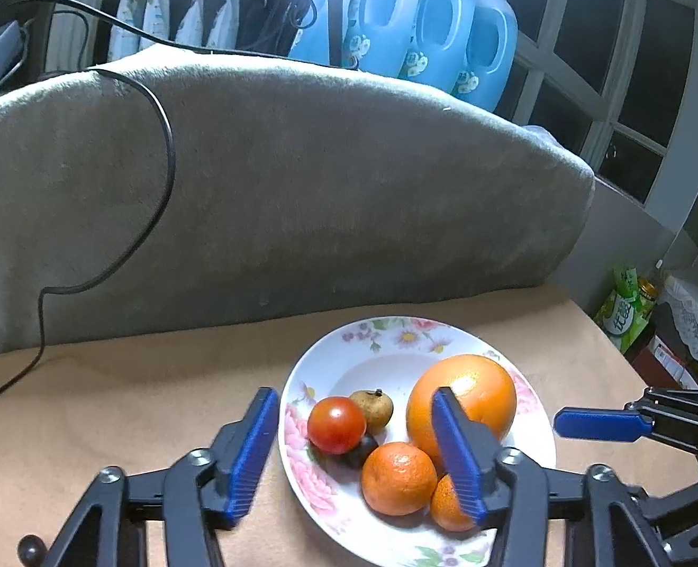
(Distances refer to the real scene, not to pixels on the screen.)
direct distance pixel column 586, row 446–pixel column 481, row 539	14.9 cm
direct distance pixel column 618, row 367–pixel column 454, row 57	47.7 cm
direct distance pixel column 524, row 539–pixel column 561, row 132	174.6 cm
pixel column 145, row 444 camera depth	14.7 cm
